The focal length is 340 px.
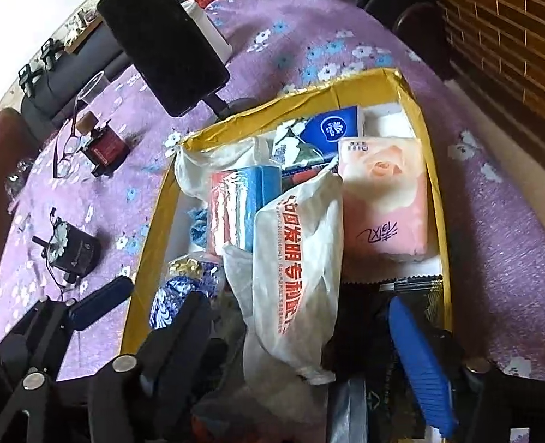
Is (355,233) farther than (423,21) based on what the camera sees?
No

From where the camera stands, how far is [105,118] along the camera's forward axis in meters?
0.617

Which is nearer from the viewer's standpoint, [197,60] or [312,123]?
[312,123]

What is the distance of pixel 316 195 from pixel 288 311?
59mm

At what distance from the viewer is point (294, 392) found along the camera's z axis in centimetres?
16.7

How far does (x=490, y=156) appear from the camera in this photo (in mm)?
199

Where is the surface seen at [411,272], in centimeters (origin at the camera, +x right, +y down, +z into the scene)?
(8.1, 3.1, 18.3)

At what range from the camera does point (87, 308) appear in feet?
0.653

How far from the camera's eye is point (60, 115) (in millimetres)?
1451

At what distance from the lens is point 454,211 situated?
189 millimetres

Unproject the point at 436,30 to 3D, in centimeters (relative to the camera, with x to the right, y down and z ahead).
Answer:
(57.3, -68.2, 94.7)

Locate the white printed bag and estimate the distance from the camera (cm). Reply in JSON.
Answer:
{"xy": [298, 262], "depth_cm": 17.1}

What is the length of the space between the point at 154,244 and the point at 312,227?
166 millimetres

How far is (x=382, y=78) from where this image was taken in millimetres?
224

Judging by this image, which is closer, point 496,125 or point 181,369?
point 181,369

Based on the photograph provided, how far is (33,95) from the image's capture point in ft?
4.556

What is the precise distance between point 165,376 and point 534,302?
0.185 m

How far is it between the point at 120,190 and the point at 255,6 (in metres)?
0.371
